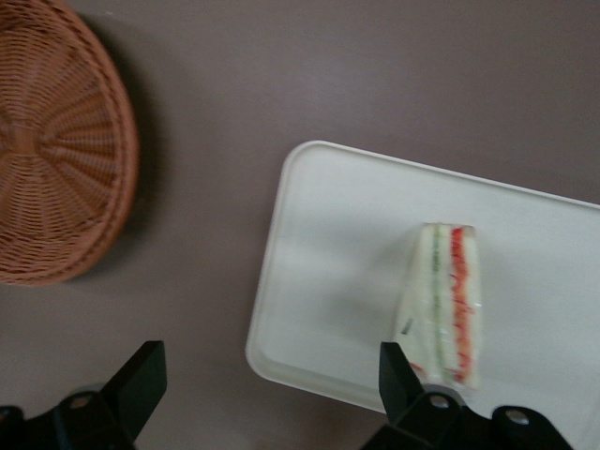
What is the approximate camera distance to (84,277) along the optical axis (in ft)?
1.397

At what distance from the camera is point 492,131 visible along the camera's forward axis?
33.1 cm

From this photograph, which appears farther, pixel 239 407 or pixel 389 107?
pixel 239 407

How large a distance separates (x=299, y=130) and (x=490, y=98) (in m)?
0.177

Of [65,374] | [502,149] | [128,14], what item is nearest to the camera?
[502,149]

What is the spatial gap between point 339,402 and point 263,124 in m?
0.316

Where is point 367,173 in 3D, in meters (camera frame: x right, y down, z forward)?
(0.063, -0.055, 0.355)

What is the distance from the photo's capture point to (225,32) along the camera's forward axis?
1.140 ft

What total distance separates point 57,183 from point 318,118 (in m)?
0.289

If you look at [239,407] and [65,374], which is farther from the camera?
[65,374]

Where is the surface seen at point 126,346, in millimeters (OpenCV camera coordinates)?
(-214, 141, 438)

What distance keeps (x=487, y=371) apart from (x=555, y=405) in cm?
7.7

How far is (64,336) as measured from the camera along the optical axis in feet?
1.472

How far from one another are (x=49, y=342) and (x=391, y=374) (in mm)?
488

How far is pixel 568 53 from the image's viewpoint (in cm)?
31.0

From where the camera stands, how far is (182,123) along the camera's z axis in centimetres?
37.1

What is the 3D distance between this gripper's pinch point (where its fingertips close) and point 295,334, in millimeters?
246

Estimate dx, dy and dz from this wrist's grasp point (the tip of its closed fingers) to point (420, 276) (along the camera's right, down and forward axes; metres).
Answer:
(0.117, -0.011, 0.158)

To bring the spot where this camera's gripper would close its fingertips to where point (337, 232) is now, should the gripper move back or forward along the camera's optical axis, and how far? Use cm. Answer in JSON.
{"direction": "forward", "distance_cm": 20.7}

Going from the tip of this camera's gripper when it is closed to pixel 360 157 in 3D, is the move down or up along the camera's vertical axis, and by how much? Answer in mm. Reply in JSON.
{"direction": "up", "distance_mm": 122}

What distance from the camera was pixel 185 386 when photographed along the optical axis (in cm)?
43.8

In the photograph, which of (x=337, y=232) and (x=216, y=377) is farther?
(x=216, y=377)

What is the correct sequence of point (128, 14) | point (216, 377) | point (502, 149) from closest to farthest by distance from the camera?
point (502, 149) → point (128, 14) → point (216, 377)

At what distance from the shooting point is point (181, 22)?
1.152 ft

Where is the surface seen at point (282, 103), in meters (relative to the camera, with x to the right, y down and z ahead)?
(-0.019, -0.123, 0.354)

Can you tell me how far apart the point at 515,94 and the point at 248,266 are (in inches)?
11.96

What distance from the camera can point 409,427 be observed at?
9.0cm
